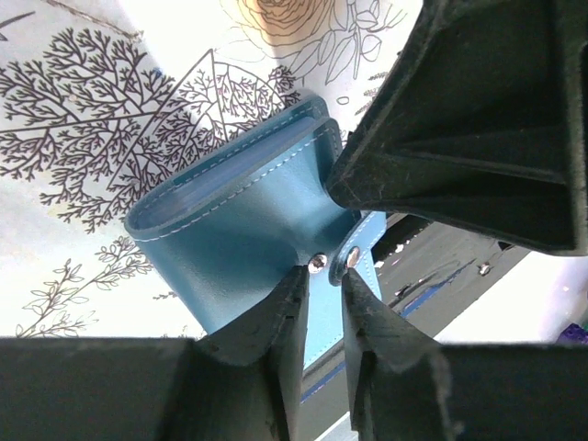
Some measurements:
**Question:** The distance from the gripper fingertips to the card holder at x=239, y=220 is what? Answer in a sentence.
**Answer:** Right now, the card holder is 4.2 cm from the gripper tips.

